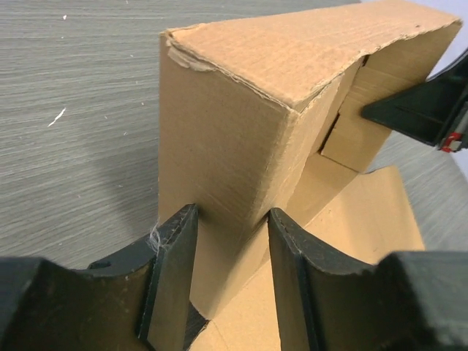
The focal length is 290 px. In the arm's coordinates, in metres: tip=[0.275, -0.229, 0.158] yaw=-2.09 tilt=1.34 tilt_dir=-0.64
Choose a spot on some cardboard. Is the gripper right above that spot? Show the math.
Cardboard: at (264, 94)
Where the gripper would land: (230, 209)
Gap right in the picture ~ -0.022 m, after correcting for the viewing angle (in raw pixels, the point is right of the landing spot)
Gap up in the picture ~ 0.016 m
Picture right, in the arm's axes = (cos(yaw), sin(yaw)) = (cos(-2.09), sin(-2.09)) = (-0.496, -0.868)
Picture up, in the arm's axes = (-sin(yaw), cos(yaw)) = (0.868, -0.496)
Move = gap right * picture right + gap up * picture up = -0.022 * (-0.496, -0.868) + 0.016 * (0.868, -0.496) = (0.025, 0.011) m
New position = tip + move = (0.275, -0.229) + (0.025, 0.011) = (0.300, -0.218) m
Distance to move = sqrt(0.025**2 + 0.011**2) = 0.027 m
Lined up (within 0.02 m)? 0.027 >= 0.02, so no
